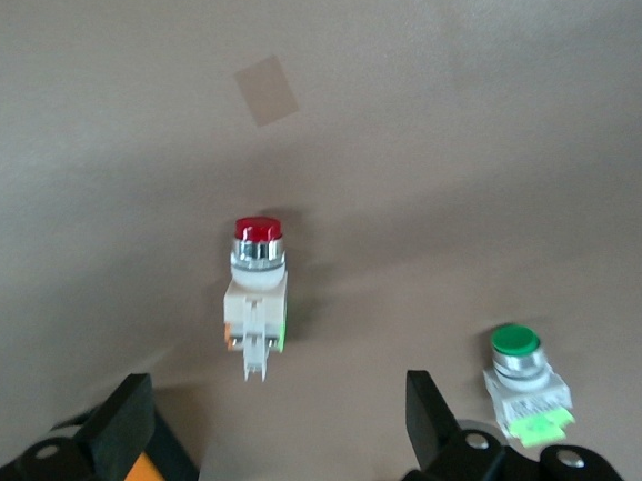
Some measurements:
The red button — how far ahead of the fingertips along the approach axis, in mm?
Around 58mm.
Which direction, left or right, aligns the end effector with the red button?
Left.
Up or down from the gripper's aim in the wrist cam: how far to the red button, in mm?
53mm up.
